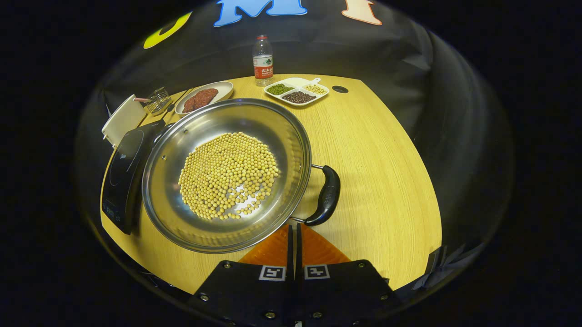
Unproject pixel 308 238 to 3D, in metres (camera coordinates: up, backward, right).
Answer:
(-0.070, -0.112, 0.015)

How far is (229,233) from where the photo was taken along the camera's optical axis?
15.3 cm

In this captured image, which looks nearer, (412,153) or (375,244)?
(375,244)

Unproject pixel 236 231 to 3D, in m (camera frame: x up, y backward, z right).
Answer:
(-0.092, -0.156, -0.069)

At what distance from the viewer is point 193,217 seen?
0.546 ft

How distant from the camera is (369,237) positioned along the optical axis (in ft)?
0.55

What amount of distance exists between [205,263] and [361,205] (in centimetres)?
26.1

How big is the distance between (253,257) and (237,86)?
1.805 ft

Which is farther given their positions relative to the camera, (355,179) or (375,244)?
(355,179)

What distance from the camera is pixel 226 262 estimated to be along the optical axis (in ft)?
0.21

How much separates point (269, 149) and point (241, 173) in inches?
2.44

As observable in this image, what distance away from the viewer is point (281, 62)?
43.1 cm

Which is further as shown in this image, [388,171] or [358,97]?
[358,97]

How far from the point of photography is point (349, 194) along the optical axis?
20.8 centimetres

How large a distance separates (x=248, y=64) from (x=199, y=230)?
0.63m

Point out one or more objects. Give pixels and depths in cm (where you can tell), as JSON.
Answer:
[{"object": "pot", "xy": [226, 175], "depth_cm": 20.9}, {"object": "black handle", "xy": [326, 196]}, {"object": "induction cooktop", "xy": [122, 175]}, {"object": "bench", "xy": [373, 181], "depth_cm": 21.8}]

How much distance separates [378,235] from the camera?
0.17 meters

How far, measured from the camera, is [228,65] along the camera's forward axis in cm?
41.0
